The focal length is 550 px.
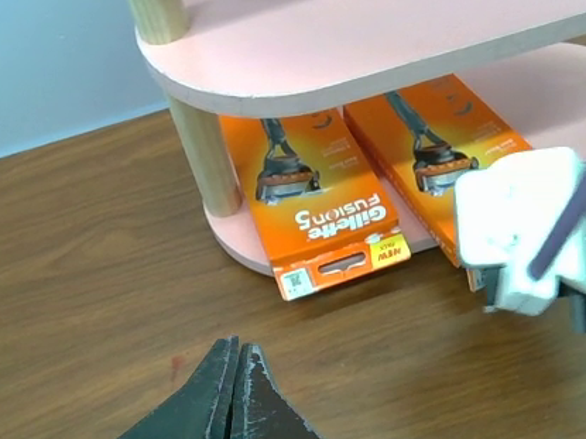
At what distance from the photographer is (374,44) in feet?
0.992

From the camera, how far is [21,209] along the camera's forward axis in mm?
523

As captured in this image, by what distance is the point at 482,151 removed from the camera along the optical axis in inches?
17.01

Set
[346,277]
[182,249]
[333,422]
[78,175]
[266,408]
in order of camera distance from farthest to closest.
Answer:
[78,175] > [182,249] > [346,277] > [333,422] > [266,408]

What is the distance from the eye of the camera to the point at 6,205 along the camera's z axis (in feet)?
1.733

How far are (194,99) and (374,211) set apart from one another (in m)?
0.164

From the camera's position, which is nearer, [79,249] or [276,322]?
[276,322]

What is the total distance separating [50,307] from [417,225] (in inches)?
12.13

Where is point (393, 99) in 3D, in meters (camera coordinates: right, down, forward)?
(0.084, -0.101, 0.478)

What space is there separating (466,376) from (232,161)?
0.819 feet

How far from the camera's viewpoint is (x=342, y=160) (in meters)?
0.443

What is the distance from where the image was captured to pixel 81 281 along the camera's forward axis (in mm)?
463

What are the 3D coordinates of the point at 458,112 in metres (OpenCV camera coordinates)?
(0.134, -0.086, 0.460)

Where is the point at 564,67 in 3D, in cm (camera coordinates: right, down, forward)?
(24.3, -13.6, 51.3)

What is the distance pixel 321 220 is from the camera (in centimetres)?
41.3

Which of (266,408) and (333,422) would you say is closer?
(266,408)

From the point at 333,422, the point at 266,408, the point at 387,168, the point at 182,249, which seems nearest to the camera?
the point at 266,408

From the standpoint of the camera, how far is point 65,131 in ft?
1.894

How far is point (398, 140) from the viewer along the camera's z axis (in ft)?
1.476

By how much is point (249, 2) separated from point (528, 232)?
21.7 centimetres

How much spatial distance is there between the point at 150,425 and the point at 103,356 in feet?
1.186

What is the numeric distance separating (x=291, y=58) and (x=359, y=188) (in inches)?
5.71

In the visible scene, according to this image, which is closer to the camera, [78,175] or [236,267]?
[236,267]
